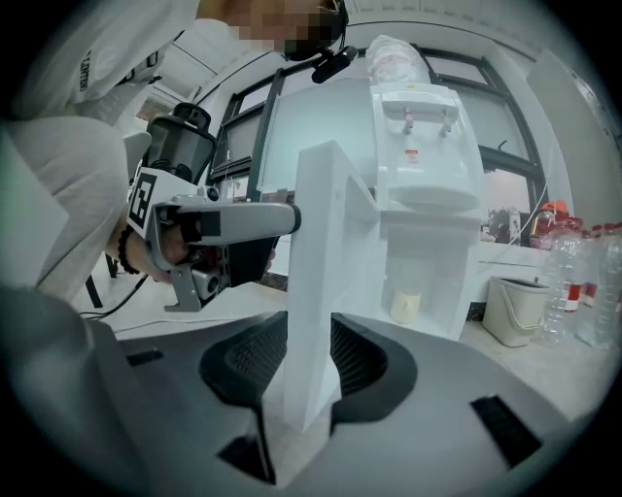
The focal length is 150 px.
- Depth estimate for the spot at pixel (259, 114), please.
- 56.7 in
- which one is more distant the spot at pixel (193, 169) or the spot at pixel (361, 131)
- the spot at pixel (361, 131)
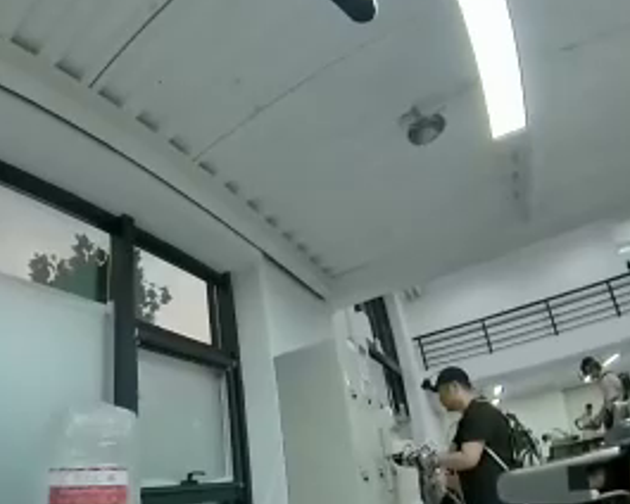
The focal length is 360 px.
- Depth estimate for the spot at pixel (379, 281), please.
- 138.3 in
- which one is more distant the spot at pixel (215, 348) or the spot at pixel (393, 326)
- the spot at pixel (393, 326)
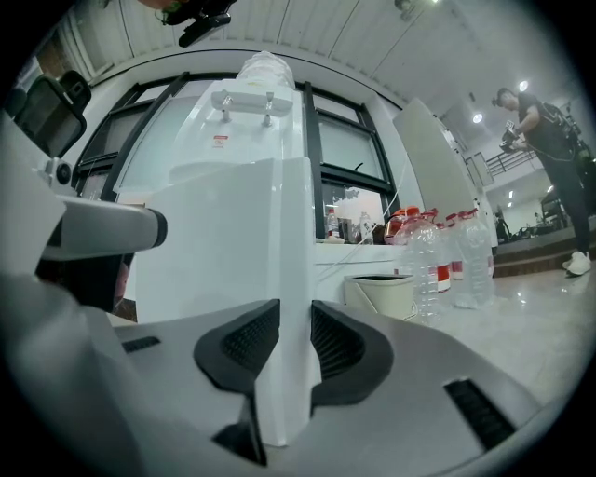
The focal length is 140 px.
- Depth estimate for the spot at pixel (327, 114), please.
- 49.5 in
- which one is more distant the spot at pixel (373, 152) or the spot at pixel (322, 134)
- the spot at pixel (373, 152)
